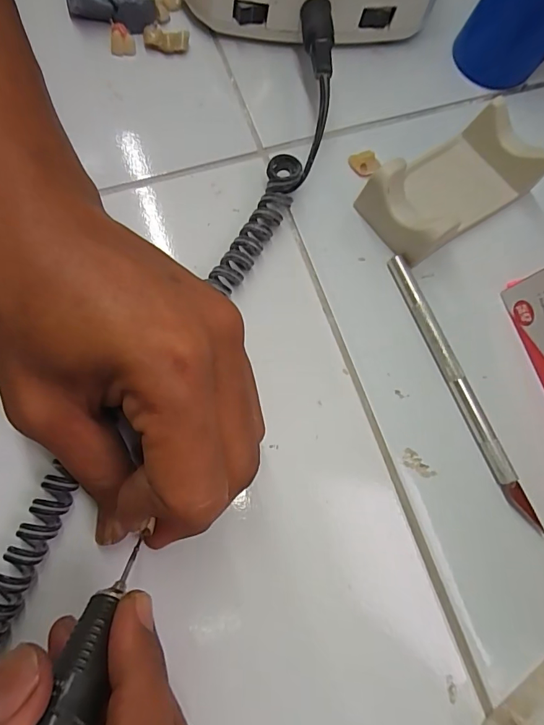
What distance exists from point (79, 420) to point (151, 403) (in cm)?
4.1

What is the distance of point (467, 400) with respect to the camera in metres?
0.221

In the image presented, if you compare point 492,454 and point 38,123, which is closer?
point 38,123

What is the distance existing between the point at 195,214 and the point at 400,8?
0.160 meters

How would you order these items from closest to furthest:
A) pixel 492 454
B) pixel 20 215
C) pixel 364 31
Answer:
pixel 20 215, pixel 492 454, pixel 364 31

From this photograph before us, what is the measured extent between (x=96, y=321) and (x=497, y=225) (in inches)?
8.93

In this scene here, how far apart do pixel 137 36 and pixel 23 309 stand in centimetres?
20.0

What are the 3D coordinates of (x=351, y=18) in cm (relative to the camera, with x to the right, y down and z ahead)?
(4.1, -19.0, 23.6)

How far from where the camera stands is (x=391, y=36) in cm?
25.5

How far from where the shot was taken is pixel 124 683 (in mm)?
127

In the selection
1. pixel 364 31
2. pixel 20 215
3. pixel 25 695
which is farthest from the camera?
pixel 364 31

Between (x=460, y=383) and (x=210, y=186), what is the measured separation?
0.522ft

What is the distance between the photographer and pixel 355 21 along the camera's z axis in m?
0.239

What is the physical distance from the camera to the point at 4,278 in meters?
0.131

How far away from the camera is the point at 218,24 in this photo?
23.3cm

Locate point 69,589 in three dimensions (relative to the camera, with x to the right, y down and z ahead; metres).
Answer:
(-0.086, 0.094, 0.180)

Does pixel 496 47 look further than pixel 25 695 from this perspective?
Yes

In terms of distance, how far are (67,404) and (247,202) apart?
0.142 metres

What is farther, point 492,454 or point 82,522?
point 492,454

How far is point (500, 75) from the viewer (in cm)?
26.8

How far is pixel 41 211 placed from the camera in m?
0.140

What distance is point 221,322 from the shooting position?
0.466 ft

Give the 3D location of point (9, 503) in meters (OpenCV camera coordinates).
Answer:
(-0.115, 0.061, 0.181)
